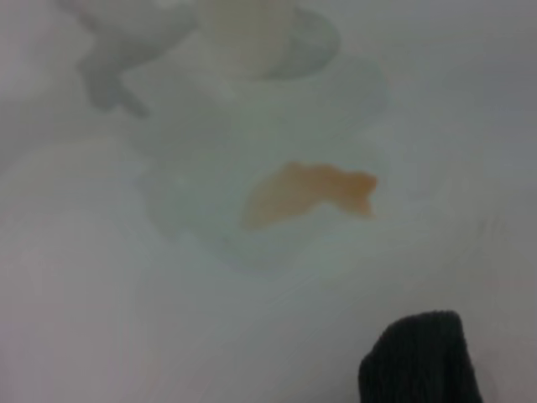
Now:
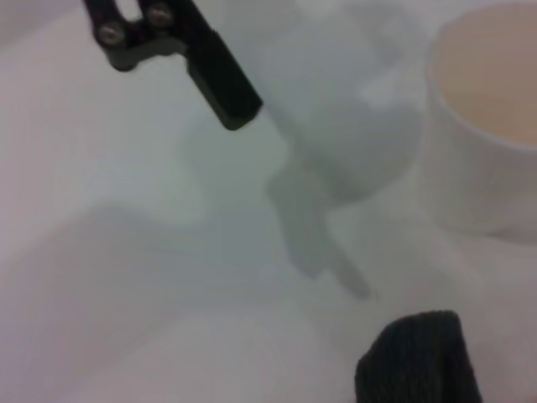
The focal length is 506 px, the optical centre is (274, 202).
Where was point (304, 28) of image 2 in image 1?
out of view
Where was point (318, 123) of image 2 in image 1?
[143, 33]
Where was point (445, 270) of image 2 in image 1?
[239, 107]
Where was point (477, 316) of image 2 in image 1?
[260, 130]
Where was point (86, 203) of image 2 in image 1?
out of view
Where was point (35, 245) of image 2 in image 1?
out of view
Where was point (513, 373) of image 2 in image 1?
[285, 157]
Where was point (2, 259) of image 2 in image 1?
out of view
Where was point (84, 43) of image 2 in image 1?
out of view
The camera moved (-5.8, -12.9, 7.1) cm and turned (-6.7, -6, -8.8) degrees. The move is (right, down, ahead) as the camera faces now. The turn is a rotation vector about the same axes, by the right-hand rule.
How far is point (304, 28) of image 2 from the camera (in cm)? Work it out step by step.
Match in image 1: out of view, so can't triangulate
Depth: about 32.1 cm
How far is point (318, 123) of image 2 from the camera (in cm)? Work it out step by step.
Match in image 1: (143, 33)
Lens distortion: small
With the camera's turn undone = (143, 33) rotated by (6.7, 6, 8.8) degrees = (226, -46)
Shift in y = -46 - 123 = -169 px
Pixels from centre = -46 - 202 = -248 px
Depth = (focal length * move down - pixels from centre * move ahead) / shift = (506 * (-12.9) - (-248) * 7.1) / (-169) = (-6527.4 - (-1760.8)) / (-169) = -4766.6 / (-169) = 28.2 cm
